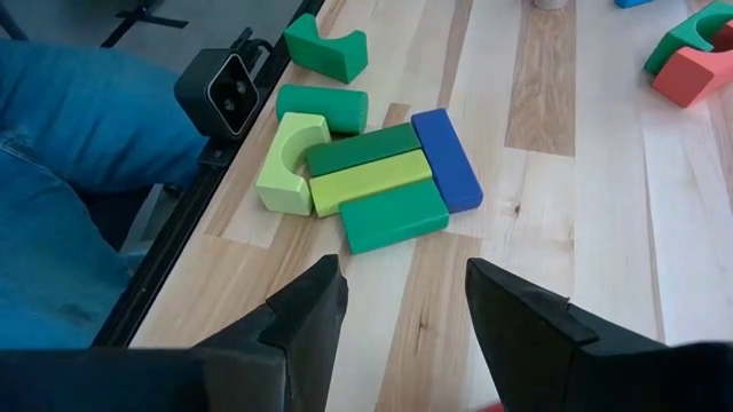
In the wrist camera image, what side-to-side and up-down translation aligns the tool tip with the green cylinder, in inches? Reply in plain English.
Just 1.3 inches to the left and 1.3 inches up.

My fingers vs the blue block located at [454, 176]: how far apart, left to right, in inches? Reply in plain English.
It's 1.6 inches to the right.

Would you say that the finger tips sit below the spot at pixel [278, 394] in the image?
No.

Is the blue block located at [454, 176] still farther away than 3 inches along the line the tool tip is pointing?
Yes.

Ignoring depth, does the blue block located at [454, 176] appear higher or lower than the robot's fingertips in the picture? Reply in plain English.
The blue block located at [454, 176] is higher in the picture.

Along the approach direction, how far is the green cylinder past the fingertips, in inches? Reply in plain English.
About 6.5 inches, forward only.

